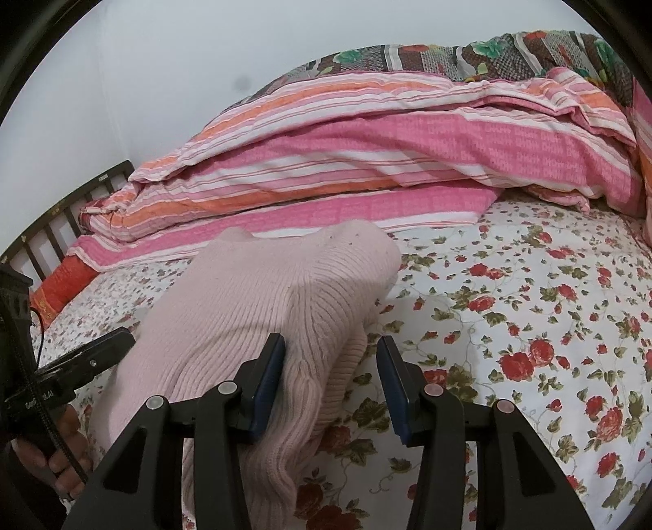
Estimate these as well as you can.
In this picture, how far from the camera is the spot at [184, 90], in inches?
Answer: About 23.9 in
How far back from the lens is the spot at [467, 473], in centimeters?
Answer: About 7.4 cm
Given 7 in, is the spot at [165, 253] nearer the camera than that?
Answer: No
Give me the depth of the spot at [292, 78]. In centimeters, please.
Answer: About 37.9 cm
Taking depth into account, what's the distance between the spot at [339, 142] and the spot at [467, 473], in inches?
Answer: About 14.1 in
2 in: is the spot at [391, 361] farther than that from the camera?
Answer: Yes
